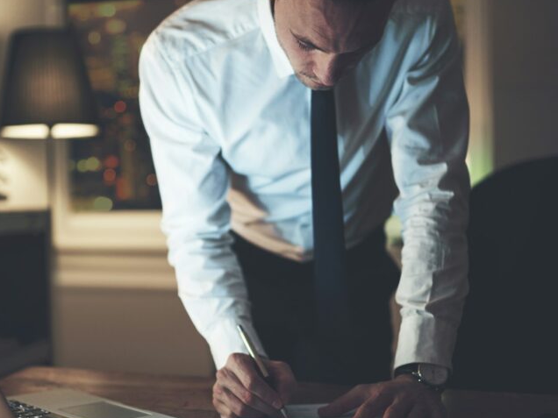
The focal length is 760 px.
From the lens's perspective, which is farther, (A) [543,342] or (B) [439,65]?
(A) [543,342]

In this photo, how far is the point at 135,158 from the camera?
3.48m

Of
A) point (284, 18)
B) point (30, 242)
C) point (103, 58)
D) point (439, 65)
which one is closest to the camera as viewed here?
point (284, 18)

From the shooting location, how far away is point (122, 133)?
3.48 metres

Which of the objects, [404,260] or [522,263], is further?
[522,263]

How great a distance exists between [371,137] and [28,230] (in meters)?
1.63

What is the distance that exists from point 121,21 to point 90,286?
1.23 metres

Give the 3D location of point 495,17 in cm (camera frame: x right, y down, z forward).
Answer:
(82, -73, 298)

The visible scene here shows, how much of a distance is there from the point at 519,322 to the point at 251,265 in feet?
1.90

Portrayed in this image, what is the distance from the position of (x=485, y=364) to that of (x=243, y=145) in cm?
69

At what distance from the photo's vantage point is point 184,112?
1399mm

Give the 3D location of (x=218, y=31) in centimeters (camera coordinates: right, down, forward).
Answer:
(-11, -32, 135)

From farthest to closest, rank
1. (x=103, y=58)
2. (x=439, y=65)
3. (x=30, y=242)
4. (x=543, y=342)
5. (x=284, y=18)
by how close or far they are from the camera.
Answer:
1. (x=103, y=58)
2. (x=30, y=242)
3. (x=543, y=342)
4. (x=439, y=65)
5. (x=284, y=18)

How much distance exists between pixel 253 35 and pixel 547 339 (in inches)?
34.8

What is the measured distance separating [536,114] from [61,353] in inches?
88.3

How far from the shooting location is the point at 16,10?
328 centimetres

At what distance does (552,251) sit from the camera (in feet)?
5.34

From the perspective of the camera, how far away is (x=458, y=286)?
1.25 meters

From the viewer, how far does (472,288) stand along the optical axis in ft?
5.36

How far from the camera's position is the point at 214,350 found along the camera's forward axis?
1281 mm

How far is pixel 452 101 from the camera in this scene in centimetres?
137

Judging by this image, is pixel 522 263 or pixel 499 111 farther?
pixel 499 111

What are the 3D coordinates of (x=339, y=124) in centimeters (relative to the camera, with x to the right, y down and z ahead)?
(11, -15, 141)
